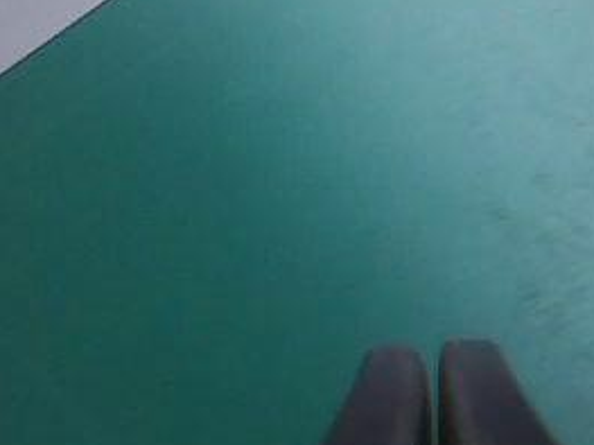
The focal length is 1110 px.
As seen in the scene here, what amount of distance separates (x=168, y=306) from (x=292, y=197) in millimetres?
82

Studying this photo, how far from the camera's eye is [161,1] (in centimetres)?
64.3

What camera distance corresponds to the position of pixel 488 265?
507mm

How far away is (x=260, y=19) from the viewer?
0.61m

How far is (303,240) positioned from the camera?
0.55 metres

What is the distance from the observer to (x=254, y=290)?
555mm

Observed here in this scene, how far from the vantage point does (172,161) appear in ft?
1.98

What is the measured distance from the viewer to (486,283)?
1.656 ft

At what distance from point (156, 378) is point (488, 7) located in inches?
9.68

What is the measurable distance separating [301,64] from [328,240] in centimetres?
10.2

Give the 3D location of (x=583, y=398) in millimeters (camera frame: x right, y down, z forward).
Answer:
(121, 75, 469)

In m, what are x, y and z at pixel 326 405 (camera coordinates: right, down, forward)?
(0.014, 0.083, 0.519)

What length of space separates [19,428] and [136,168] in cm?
14.2

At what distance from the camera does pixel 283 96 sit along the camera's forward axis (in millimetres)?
586

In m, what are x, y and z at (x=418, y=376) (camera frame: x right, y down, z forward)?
(0.012, 0.015, 0.110)

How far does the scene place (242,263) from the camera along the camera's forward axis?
0.56 metres

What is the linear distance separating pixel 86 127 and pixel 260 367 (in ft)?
0.60

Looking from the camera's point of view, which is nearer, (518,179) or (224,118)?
(518,179)

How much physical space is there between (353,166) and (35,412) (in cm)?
20.0
